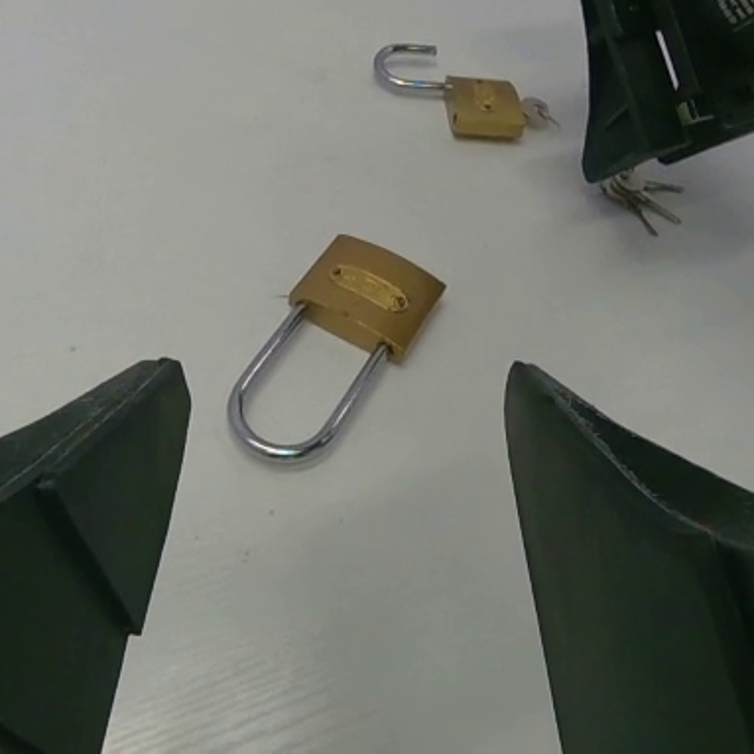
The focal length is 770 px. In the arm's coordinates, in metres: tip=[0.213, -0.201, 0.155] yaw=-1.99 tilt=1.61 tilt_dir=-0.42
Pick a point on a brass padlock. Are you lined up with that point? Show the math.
Brass padlock: pixel (369, 296)
Spot straight below the gripper: (289, 622)
Offset right in the image ≈ 0.023 m
Offset up in the image ≈ 0.133 m
Image right, in the arm's axes = (cos(yaw), sin(yaw)) = (cos(-1.99), sin(-1.99)) = (-0.407, -0.913)
Image up, in the arm's axes = (-sin(yaw), cos(yaw)) = (0.913, -0.407)
Move = offset right × image right + offset up × image up = 0.023 × (-0.407, -0.913) + 0.133 × (0.913, -0.407) = (0.112, -0.075) m
Target = tip + move = (0.213, -0.201) + (0.112, -0.075) = (0.325, -0.276) m
Length of the move = √(0.112² + (-0.075)²) = 0.135 m
Lined up (within 0.02 m)? 0.135 ≥ 0.02, so no
